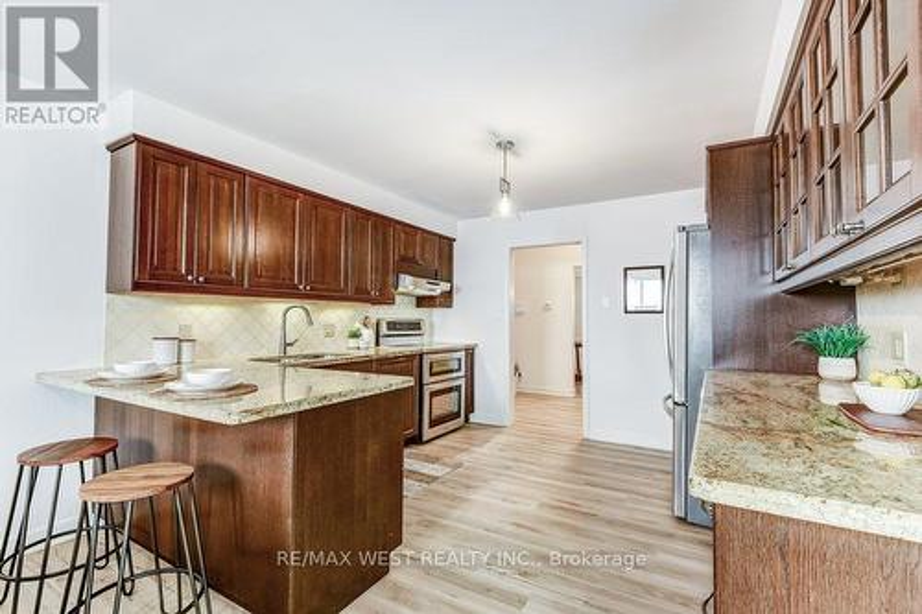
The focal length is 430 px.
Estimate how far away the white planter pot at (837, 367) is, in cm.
190.0
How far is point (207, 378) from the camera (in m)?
1.699
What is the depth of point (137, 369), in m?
2.033
